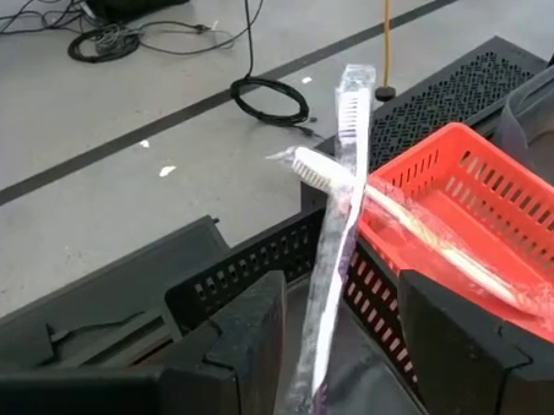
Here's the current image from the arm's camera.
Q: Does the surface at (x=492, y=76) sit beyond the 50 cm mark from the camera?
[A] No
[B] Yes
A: B
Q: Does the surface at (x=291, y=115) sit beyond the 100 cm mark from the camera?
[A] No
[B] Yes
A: B
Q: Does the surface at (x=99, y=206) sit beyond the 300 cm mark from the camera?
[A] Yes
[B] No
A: B
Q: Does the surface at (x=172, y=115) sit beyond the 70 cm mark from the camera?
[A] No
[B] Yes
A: B
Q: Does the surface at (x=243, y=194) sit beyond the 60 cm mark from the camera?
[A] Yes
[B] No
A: A
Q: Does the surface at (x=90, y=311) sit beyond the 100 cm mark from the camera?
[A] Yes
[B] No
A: B
